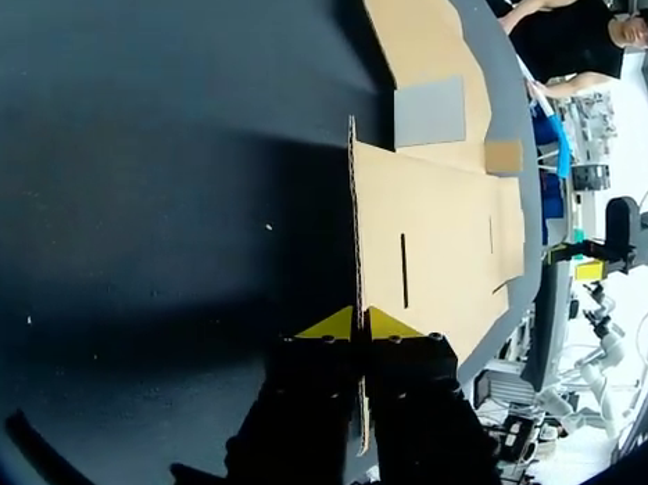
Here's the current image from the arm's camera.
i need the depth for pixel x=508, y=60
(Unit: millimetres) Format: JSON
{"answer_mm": 451}
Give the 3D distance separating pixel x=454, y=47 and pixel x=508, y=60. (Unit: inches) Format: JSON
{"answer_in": 15.2}
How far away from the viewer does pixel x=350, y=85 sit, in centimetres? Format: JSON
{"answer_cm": 14.5}
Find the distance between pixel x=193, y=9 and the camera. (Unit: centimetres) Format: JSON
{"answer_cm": 8.5}
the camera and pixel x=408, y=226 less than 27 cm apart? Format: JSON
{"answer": true}
